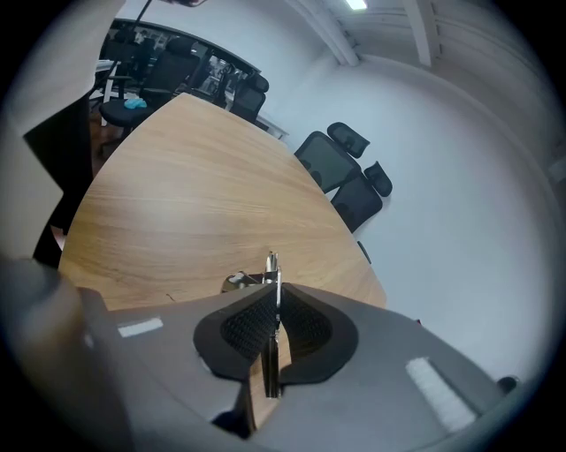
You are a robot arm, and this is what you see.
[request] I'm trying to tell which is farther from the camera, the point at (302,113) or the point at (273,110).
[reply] point at (273,110)
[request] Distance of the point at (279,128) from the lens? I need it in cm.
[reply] 144.9
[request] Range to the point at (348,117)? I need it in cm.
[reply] 110.7
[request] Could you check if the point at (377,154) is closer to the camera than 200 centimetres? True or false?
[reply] true
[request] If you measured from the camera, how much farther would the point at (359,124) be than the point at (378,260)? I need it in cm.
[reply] 13.7
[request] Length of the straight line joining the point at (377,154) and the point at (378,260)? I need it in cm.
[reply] 90.0
